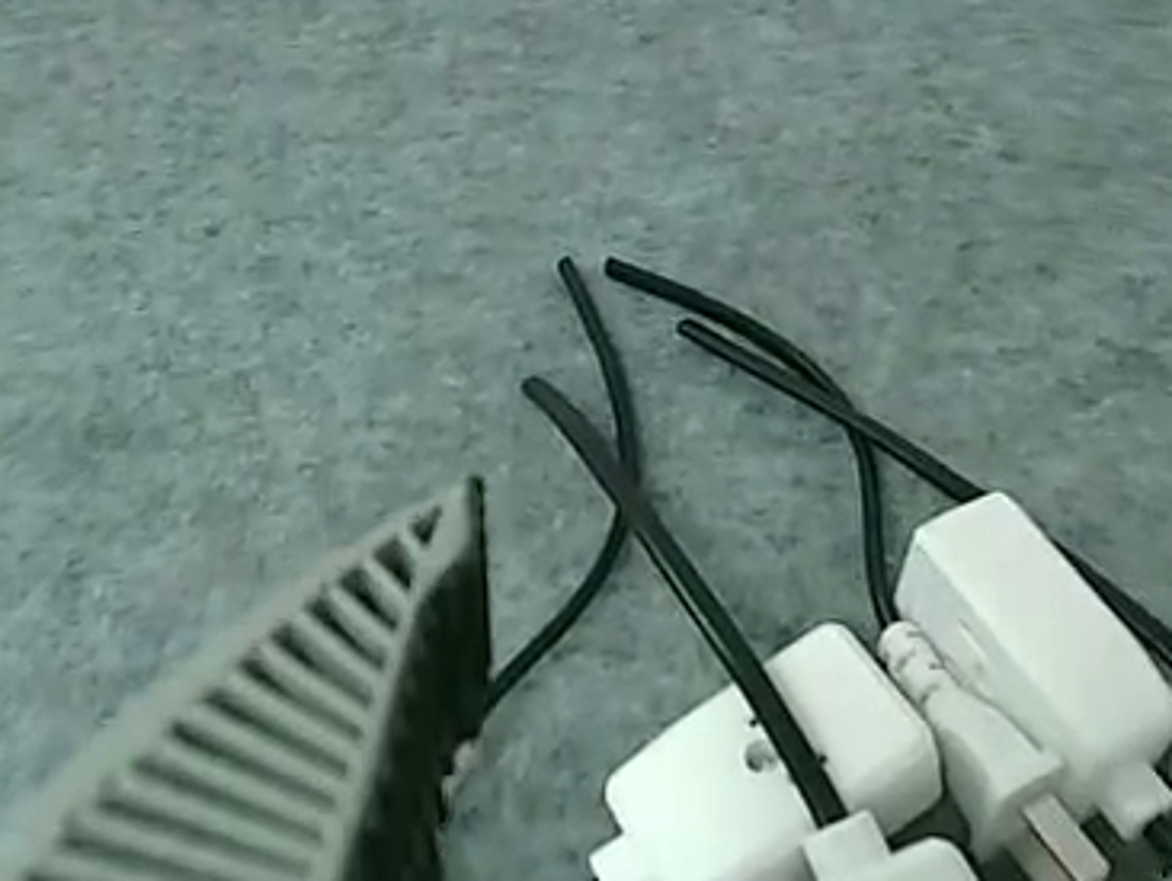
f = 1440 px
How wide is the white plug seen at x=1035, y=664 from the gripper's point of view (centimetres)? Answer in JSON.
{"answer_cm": 2.4}

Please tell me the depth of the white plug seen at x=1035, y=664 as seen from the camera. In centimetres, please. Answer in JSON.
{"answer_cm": 21.3}

